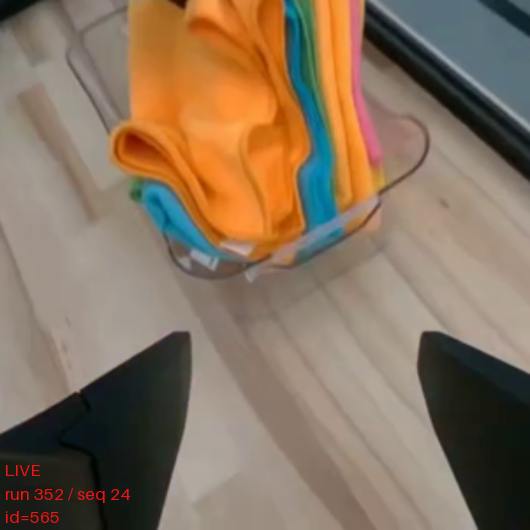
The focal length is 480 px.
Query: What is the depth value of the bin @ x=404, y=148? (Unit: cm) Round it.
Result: 42 centimeters
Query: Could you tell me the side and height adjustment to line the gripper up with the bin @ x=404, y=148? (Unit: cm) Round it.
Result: 11 centimeters right, 1 centimeter up
